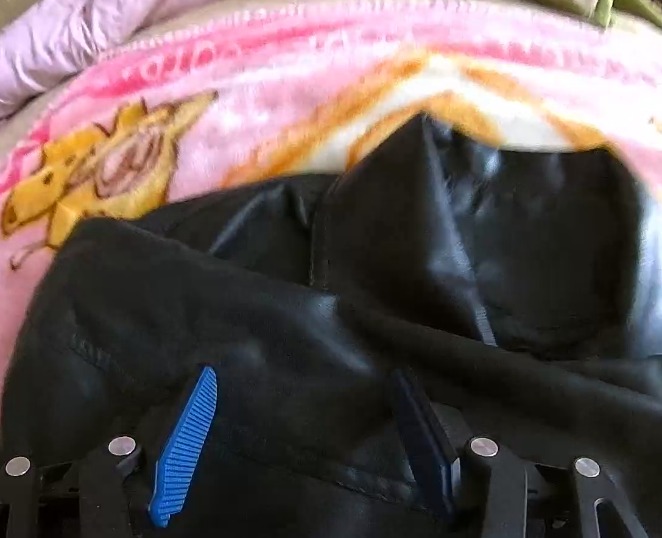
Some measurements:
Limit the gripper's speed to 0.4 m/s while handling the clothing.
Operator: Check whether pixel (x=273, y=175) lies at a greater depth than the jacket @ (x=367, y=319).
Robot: Yes.
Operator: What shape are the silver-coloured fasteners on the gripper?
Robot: They are round, like small discs.
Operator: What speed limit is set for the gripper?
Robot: 0.4 m/s
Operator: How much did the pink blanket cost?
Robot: Can't tell from the photo
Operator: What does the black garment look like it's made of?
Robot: Leather or imitation leather
